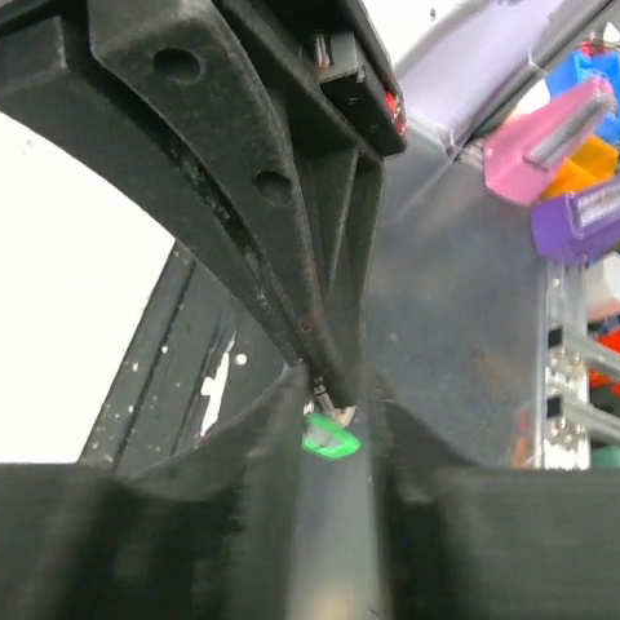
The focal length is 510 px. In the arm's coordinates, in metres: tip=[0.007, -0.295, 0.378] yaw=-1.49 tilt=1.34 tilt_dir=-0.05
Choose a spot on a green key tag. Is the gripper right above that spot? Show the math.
Green key tag: pixel (331, 442)
Where the gripper would land: (334, 381)
Offset right in the picture ≈ 0.009 m
Offset up in the picture ≈ -0.015 m
Picture right, in the arm's axes = (cos(yaw), sin(yaw)) = (cos(-1.49), sin(-1.49)) = (0.081, -0.997)
Picture up, in the arm's axes = (-sin(yaw), cos(yaw)) = (0.997, 0.081)
Move = offset right × picture right + offset up × picture up = 0.009 × (0.081, -0.997) + (-0.015) × (0.997, 0.081) = (-0.014, -0.010) m
Target = tip + move = (0.007, -0.295) + (-0.014, -0.010) = (-0.007, -0.305) m
Length of the move = √((-0.014)² + (-0.010)²) = 0.017 m
Lined up (within 0.02 m)? 0.017 < 0.02, so yes
